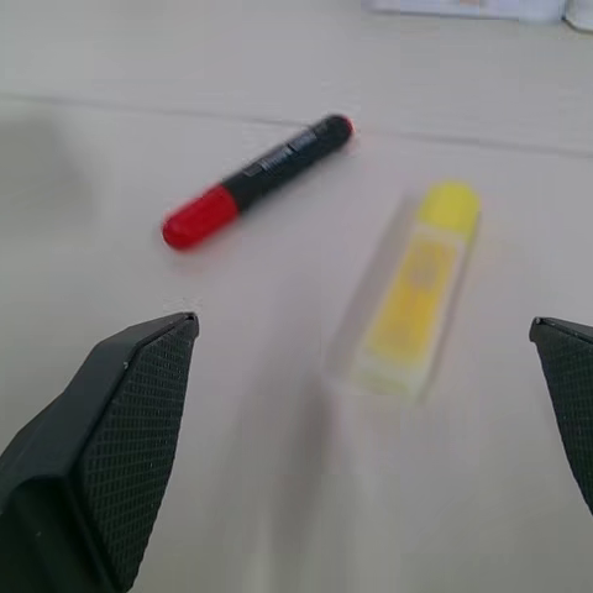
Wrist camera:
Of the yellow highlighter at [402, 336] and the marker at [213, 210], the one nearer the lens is the yellow highlighter.
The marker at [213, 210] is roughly 1.5 cm across.
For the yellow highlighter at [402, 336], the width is 2.3 cm.
